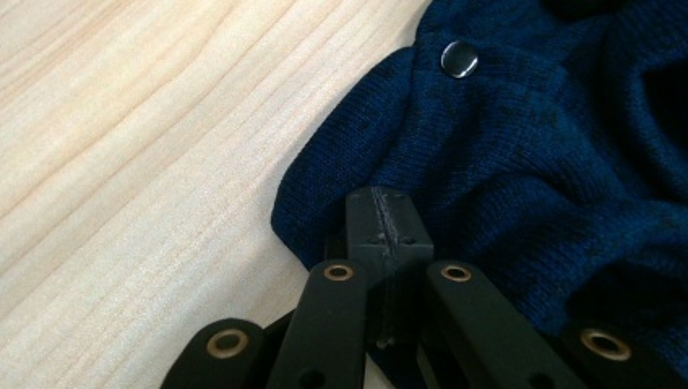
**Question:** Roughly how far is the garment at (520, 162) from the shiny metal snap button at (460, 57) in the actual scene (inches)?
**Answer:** 1.6 inches.

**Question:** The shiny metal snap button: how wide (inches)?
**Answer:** 0.5 inches.

